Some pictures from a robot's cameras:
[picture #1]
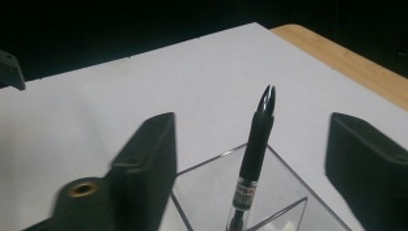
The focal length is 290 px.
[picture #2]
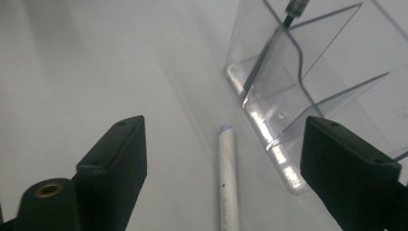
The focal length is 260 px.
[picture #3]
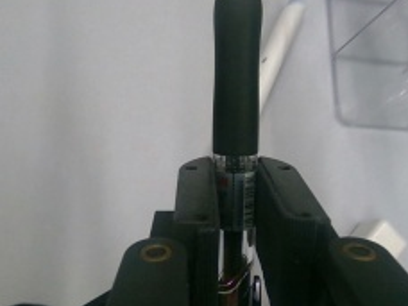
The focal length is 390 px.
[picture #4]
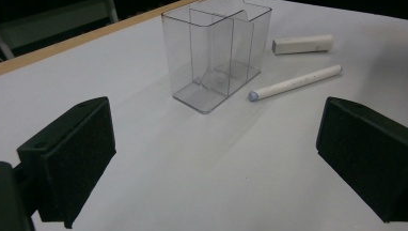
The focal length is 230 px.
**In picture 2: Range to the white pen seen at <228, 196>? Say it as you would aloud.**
Nineteen centimetres.

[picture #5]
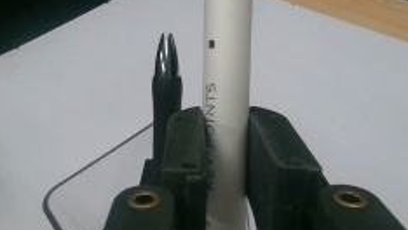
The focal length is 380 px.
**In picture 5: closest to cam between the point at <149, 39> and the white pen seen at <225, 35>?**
The white pen seen at <225, 35>.

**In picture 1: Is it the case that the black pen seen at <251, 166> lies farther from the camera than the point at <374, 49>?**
No.

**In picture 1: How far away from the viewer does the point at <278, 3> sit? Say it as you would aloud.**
One hundred four centimetres.

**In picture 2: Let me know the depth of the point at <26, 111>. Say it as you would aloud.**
Twenty-one centimetres.

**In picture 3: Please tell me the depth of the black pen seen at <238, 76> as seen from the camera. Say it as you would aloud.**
Eight centimetres.

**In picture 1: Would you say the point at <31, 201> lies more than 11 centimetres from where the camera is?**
Yes.

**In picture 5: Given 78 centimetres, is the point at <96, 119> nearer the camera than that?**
Yes.

